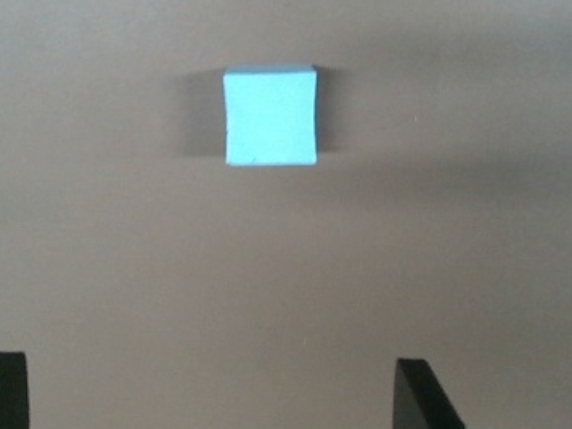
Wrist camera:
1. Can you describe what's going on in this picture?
A light blue block sits on a plain grayish-brown surface, casting soft shadows to either side. Two dark gripper fingers poke in at the bottom edge of the view, spread apart. Nothing else is lying on the surface.
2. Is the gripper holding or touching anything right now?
No, the gripper's fingers are open and not holding anything.
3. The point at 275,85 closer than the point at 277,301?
Yes.
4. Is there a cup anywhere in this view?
No, there isn't.
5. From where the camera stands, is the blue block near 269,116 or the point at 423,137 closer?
The blue block near 269,116.
